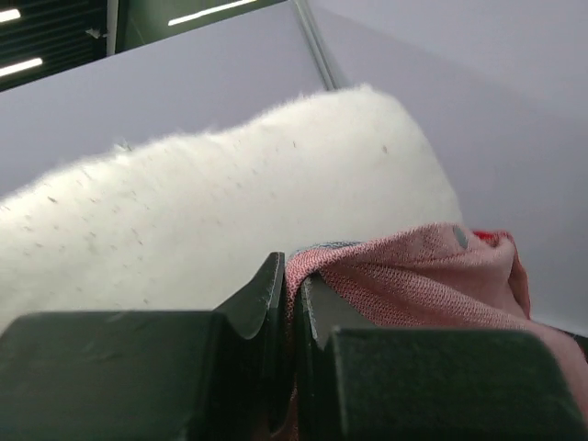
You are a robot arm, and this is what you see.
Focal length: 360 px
Query: Guess how far the point at [449, 145] is from the lens.
Result: Around 31.5 inches.
Query: Does the point at [107, 38] or the point at [471, 105] sit farther from the camera?
Result: The point at [107, 38] is deeper.
Query: Determine whether the point at [562, 250] is positioned at a distance of less than 10 inches from the camera.
Result: no
Query: how far is it the point at [77, 403] to the point at [449, 145]
Result: About 34.3 inches.
Query: The point at [77, 403] further away than the point at [430, 48]?
Result: no
Query: Tell me the distance from the viewpoint to the point at [489, 31].
Result: 24.4 inches.
Query: Please compute the straight-line distance between the point at [562, 250] and the point at [489, 31].
Result: Estimated: 17.3 inches.
